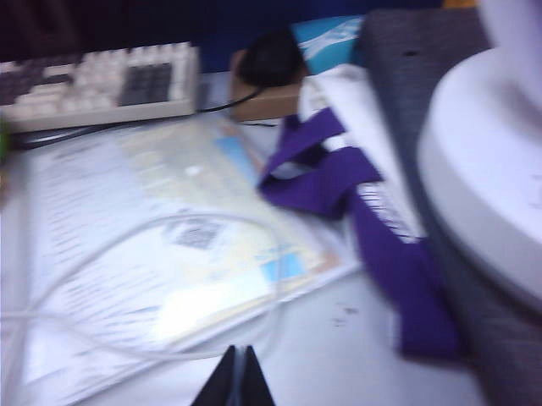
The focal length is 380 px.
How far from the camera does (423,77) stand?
0.999ft

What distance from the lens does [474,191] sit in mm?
178

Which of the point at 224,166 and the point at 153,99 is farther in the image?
the point at 153,99

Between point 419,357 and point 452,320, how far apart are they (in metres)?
0.03

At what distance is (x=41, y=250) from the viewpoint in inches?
11.66

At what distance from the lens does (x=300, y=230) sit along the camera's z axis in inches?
11.54

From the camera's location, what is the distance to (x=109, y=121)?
0.44m

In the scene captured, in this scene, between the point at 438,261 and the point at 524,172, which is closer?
the point at 524,172

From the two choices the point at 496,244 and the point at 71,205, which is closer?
the point at 496,244

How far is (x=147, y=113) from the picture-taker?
43.5 centimetres

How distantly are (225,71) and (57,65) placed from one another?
22.4 cm

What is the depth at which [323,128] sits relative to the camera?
30.5 cm

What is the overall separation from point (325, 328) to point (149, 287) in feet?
0.39

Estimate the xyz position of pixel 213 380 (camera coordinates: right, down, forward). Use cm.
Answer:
(-1.3, 3.8, 8.1)

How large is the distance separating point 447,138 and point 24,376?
270 millimetres

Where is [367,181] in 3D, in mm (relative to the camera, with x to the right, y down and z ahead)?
(63, -14, 264)

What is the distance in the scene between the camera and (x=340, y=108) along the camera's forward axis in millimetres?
314

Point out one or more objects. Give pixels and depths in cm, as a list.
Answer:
- sleeved sheet [170, 245]: 28.5 cm
